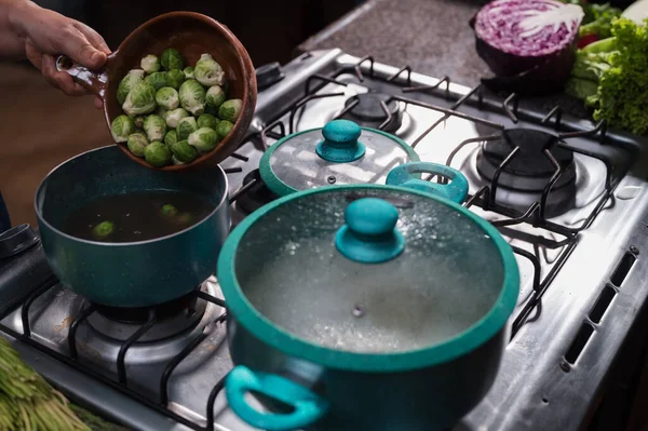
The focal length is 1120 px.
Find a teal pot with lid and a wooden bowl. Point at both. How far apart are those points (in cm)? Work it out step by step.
Teal pot with lid: at (333, 158), depth ~ 119.3 cm
Wooden bowl: at (190, 46), depth ~ 117.6 cm
Difference in the image plane ~ 19.0 cm
Depth difference = 119.3 - 117.6 = 1.7 cm
Distance = sqrt(difference in the image plane**2 + depth difference**2) = sqrt(19.0**2 + 1.7**2) = 19.1 cm
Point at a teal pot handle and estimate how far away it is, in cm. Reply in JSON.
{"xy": [430, 187], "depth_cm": 108.2}
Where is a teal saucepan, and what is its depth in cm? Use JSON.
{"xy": [138, 257], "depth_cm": 98.7}
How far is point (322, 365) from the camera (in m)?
0.842
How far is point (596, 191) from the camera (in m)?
1.299
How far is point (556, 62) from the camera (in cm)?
151.2
